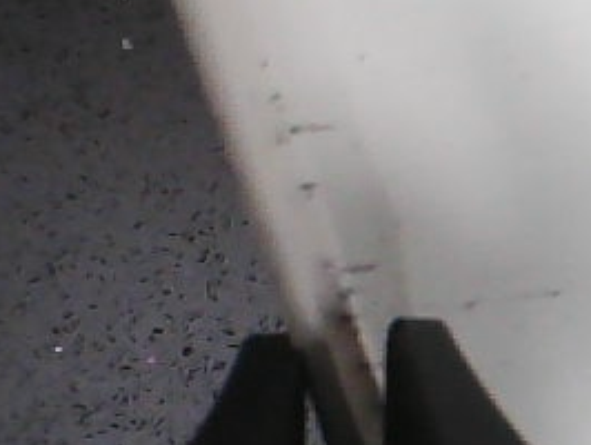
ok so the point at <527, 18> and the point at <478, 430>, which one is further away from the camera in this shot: the point at <527, 18>
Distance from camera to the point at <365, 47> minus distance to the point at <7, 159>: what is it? -0.15 metres
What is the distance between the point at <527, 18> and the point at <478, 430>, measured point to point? 0.06 metres
